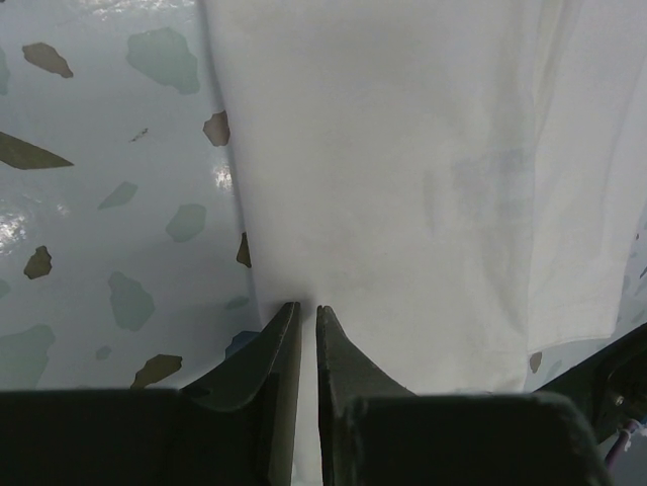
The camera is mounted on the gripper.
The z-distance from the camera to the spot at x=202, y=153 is 121 millimeters.
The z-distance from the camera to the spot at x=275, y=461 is 80 millimeters.
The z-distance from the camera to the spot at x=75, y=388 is 130 millimeters.
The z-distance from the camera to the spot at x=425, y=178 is 160 millimeters.
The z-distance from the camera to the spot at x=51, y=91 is 99 millimeters.
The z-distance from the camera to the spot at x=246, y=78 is 118 millimeters.
